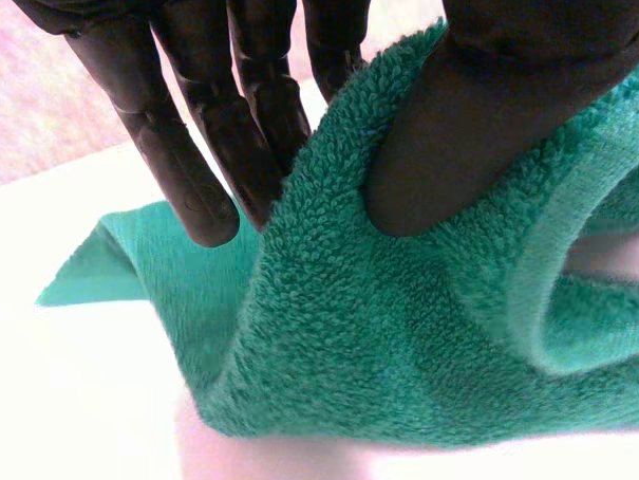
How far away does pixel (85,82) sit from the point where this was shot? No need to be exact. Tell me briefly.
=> The range from the camera to pixel (85,82) is 57 centimetres.
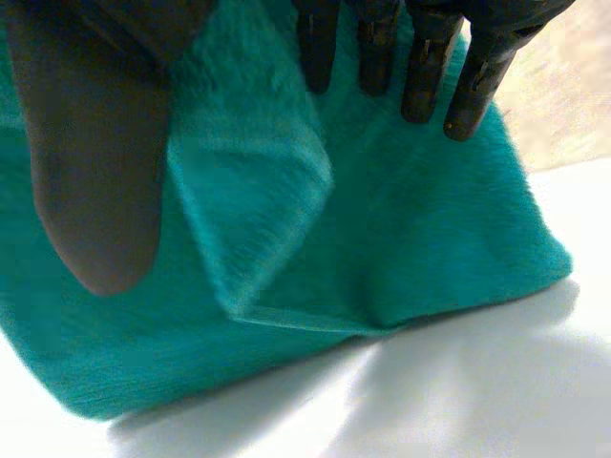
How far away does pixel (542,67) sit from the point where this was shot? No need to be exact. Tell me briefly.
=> The range from the camera to pixel (542,67) is 51 centimetres.
